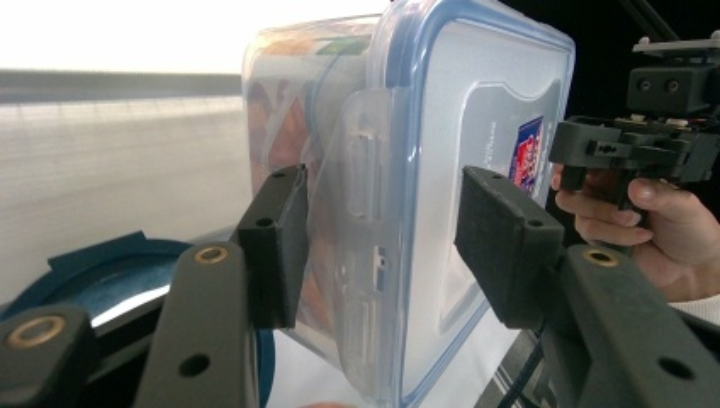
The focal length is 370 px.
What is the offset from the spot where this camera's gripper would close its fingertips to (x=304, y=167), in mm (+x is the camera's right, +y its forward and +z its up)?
(-23, 18, 8)

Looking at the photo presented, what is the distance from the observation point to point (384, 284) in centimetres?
12.0

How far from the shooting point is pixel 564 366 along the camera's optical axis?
0.232 ft

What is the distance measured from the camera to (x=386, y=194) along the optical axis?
0.107 m

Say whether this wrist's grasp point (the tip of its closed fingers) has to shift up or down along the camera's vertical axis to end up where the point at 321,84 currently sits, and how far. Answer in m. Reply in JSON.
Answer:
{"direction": "up", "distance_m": 0.036}

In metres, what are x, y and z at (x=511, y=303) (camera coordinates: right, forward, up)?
(0.036, 0.088, -0.024)

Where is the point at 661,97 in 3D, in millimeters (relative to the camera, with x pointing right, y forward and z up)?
(217, 263, 77)

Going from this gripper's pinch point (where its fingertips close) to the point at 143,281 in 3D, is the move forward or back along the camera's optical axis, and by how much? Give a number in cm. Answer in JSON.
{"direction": "forward", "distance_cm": 11.7}

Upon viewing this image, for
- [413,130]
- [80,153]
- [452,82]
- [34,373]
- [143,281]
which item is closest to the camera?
[34,373]

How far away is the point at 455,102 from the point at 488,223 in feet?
0.174

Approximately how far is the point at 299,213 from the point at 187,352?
5.6 cm

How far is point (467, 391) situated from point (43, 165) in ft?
1.519

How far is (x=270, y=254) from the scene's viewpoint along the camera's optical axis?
8.3 cm

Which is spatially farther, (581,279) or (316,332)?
(316,332)

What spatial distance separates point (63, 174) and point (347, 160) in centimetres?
27.9

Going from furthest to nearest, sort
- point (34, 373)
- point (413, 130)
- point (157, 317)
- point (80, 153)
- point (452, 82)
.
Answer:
point (80, 153)
point (452, 82)
point (413, 130)
point (157, 317)
point (34, 373)

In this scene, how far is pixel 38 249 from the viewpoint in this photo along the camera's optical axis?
0.247m

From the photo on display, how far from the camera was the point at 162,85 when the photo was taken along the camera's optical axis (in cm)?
37.8

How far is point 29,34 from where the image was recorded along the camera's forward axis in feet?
1.058

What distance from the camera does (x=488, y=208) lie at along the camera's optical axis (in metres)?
0.098

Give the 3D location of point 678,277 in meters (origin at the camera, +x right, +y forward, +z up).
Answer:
(0.268, 0.308, -0.062)

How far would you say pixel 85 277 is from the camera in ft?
0.683

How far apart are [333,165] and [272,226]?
4.6cm

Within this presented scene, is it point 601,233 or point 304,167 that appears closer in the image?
point 304,167

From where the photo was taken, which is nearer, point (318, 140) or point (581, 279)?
point (581, 279)

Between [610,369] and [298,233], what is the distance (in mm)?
72

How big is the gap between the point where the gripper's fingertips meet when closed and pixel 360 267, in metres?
0.031
